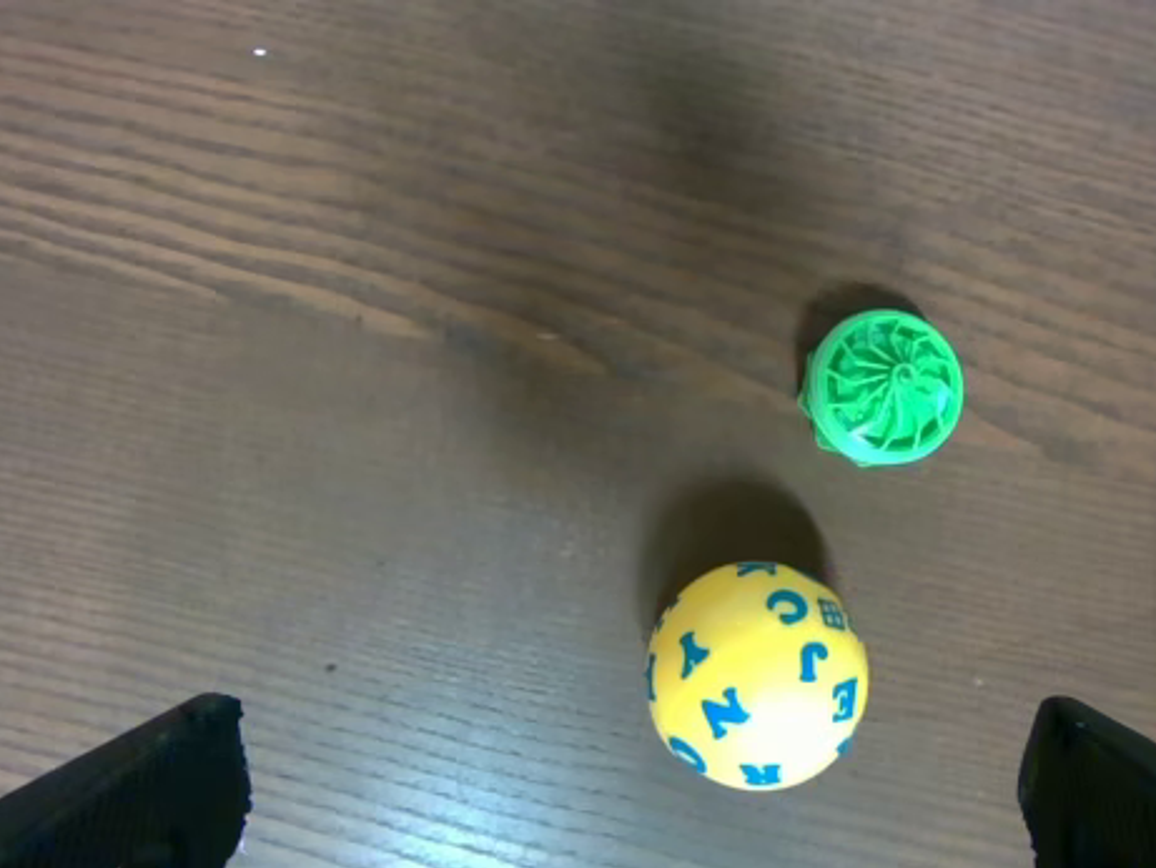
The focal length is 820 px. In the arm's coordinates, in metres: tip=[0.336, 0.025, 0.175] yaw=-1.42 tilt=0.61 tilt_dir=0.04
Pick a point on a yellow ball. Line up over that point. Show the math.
Yellow ball: pixel (758, 656)
Where the gripper would land: (578, 630)
Gap right in the picture ≈ 0.046 m
Gap up in the picture ≈ -0.002 m
Picture right, in the arm's axes = (cos(yaw), sin(yaw)) = (cos(-1.42), sin(-1.42)) = (0.150, -0.989)
Picture up, in the arm's axes = (-sin(yaw), cos(yaw)) = (0.989, 0.150)
Move = gap right * picture right + gap up * picture up = 0.046 * (0.150, -0.989) + (-0.002) * (0.989, 0.150) = (0.005, -0.046) m
New position = tip + move = (0.336, 0.025) + (0.005, -0.046) = (0.341, -0.021) m
Length of the move = sqrt(0.005^2 + (-0.046)^2) = 0.046 m
Lined up already (within 0.02 m)? 0.046 >= 0.02, so no
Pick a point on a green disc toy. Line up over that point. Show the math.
Green disc toy: pixel (881, 392)
Where the gripper would land: (578, 630)
Gap right in the picture ≈ 0.096 m
Gap up in the picture ≈ 0.078 m
Picture right, in the arm's axes = (cos(yaw), sin(yaw)) = (cos(-1.42), sin(-1.42)) = (0.150, -0.989)
Picture up, in the arm's axes = (-sin(yaw), cos(yaw)) = (0.989, 0.150)
Move = gap right * picture right + gap up * picture up = 0.096 * (0.150, -0.989) + 0.078 * (0.989, 0.150) = (0.092, -0.083) m
New position = tip + move = (0.336, 0.025) + (0.092, -0.083) = (0.428, -0.058) m
Length of the move = sqrt(0.092^2 + (-0.083)^2) = 0.124 m
Lined up already (within 0.02 m)? 0.124 >= 0.02, so no
